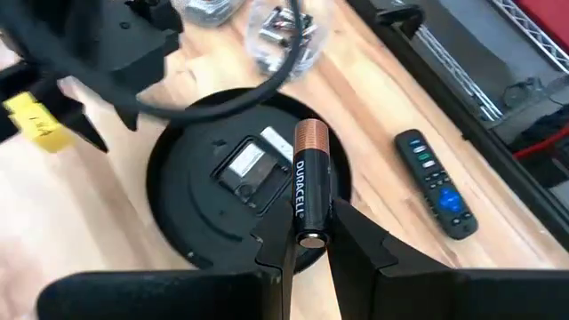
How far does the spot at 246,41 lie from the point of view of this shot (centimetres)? 40.0 cm.
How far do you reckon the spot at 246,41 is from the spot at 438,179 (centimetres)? 30.6 cm.
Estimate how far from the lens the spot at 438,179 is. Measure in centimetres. 34.1 cm.
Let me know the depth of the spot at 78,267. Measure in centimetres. 26.9 cm.
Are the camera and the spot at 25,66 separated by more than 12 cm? Yep.
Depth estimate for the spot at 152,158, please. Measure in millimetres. 281 mm.
